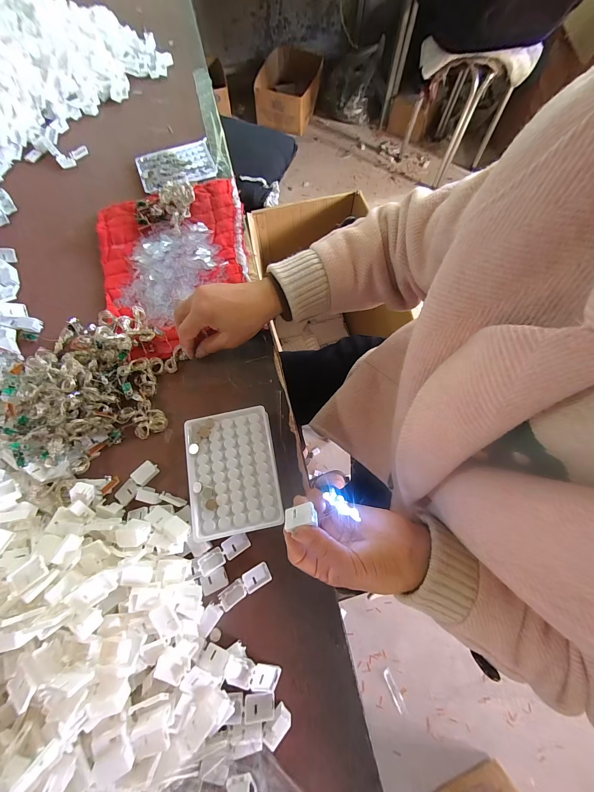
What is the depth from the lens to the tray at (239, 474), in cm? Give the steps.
Edge pixels: (220, 413), (240, 533)
Actual size parallel to the image plane ~ 14.0 cm
Size in the image = sqrt((240 - 220)**2 + (533 - 413)**2) = 122 px
Focal length ~ 280 px
Distance from the camera = focal length * actual size / size in the image = 280 * 14.0 / 122 = 32.1 cm
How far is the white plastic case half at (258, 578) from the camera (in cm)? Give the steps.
Edge pixels: (243, 586), (269, 569)
Actual size parallel to the image plane ~ 3.2 cm
Size in the image = sqrt((269 - 243)**2 + (586 - 569)**2) = 31 px
Distance from the camera = focal length * actual size / size in the image = 280 * 3.2 / 31 = 28.9 cm
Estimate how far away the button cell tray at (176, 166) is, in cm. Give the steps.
Edge pixels: (139, 178), (213, 158)
Actual size parallel to the image plane ~ 13.6 cm
Size in the image = sqrt((213 - 139)**2 + (178 - 158)**2) = 77 px
Distance from the camera = focal length * actual size / size in the image = 280 * 13.6 / 77 = 49.5 cm
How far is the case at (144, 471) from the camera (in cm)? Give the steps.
Edge pixels: (135, 484), (156, 464)
Actual size parallel to the image plane ~ 3.4 cm
Size in the image = sqrt((156 - 135)**2 + (484 - 464)**2) = 29 px
Distance from the camera = focal length * actual size / size in the image = 280 * 3.4 / 29 = 32.8 cm
